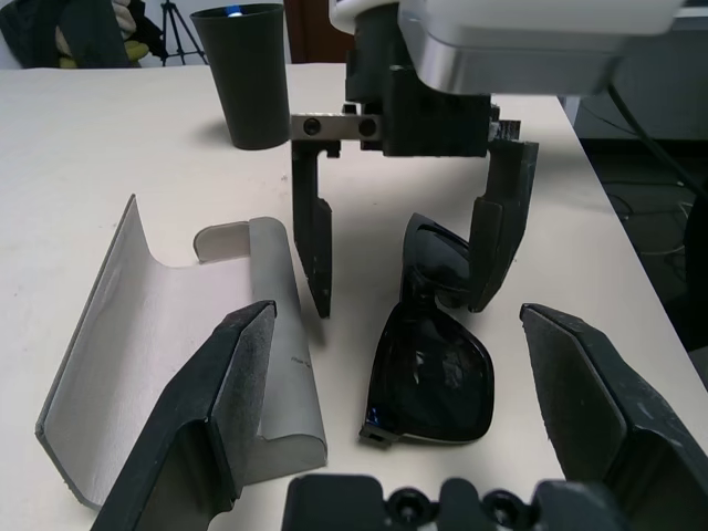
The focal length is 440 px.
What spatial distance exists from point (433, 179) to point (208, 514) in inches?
11.86

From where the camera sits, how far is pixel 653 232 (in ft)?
4.876

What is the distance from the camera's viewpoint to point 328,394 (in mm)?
190

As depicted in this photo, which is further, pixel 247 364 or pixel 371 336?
pixel 371 336

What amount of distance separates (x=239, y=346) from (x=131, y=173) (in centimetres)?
36.8

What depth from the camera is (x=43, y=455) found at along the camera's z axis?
177 millimetres

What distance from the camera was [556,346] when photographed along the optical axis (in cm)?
9.9

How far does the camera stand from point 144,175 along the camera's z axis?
391 mm

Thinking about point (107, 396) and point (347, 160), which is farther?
point (347, 160)

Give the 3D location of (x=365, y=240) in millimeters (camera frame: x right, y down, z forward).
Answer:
(8, -19, 283)

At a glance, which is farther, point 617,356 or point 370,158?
point 370,158

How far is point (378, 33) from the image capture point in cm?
14.9

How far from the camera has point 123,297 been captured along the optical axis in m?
0.210

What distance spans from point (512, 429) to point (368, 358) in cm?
6.9

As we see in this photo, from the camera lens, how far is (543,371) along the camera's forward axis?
10.5 centimetres

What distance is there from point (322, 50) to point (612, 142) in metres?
1.534

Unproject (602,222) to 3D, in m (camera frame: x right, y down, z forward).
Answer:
(0.160, -0.031, 0.276)

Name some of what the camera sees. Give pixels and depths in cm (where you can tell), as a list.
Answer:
- grey glasses case (178, 344)
- black sunglasses (437, 354): 18.0 cm
